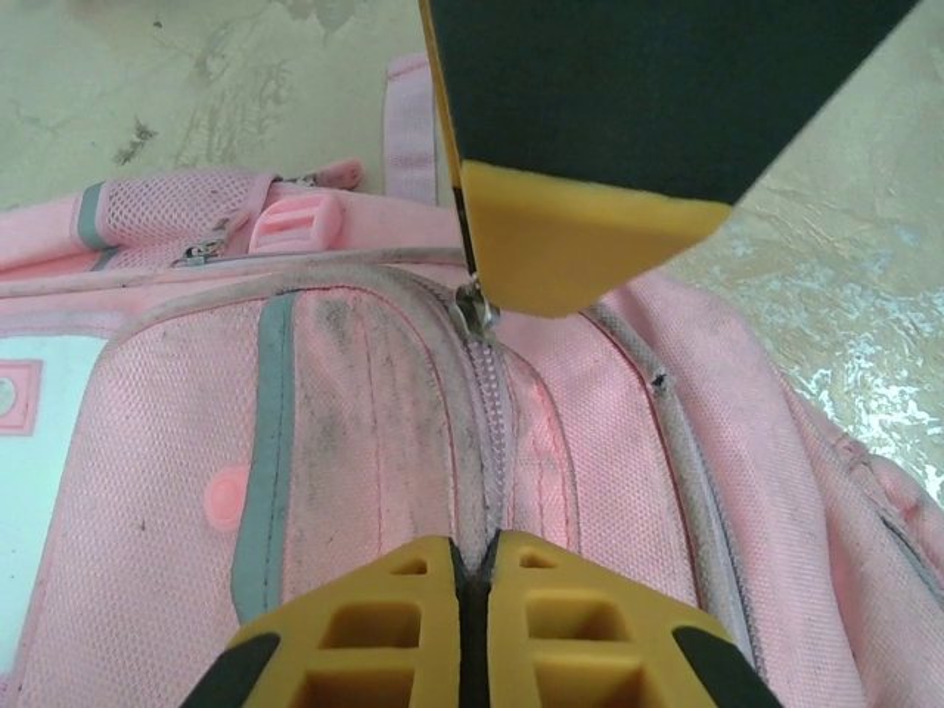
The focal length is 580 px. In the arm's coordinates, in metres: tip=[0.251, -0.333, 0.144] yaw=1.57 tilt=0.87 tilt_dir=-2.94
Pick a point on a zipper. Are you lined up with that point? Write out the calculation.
Zipper: at (493, 428)
Where the gripper would land if it went straight down: (550, 575)
Offset right in the picture ≈ 0.005 m (measured in the arm's xy plane; from this camera angle, the point appears left of the landing spot)
Offset up in the picture ≈ 0.022 m
Picture right, in the arm's axes = (cos(yaw), sin(yaw)) = (cos(1.57), sin(1.57)) = (0.001, 1.000)
Picture up, in the arm's axes = (-sin(yaw), cos(yaw)) = (-1.000, 0.001)
Move = offset right · picture right + offset up · picture up = 0.005 · (0.001, 1.000) + 0.022 · (-1.000, 0.001) = (-0.022, 0.005) m
Target = tip + move = (0.251, -0.333) + (-0.022, 0.005) = (0.229, -0.328) m
Length of the move = √((-0.022)² + 0.005²) = 0.023 m
Lined up (within 0.02 m)? 0.023 ≥ 0.02, so no
